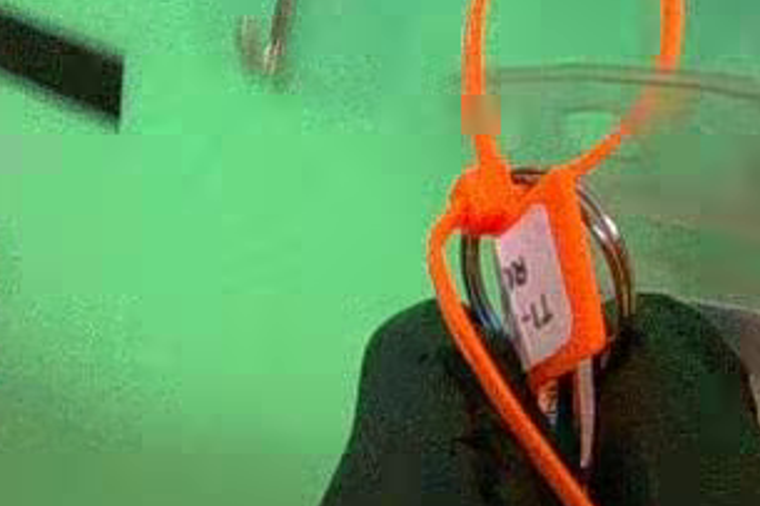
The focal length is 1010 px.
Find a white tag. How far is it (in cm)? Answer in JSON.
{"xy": [524, 253], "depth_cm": 8.0}
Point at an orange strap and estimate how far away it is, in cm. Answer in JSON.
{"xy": [487, 198], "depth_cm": 8.5}
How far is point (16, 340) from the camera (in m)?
0.249
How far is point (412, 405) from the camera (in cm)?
7.4
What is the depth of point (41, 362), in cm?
24.5
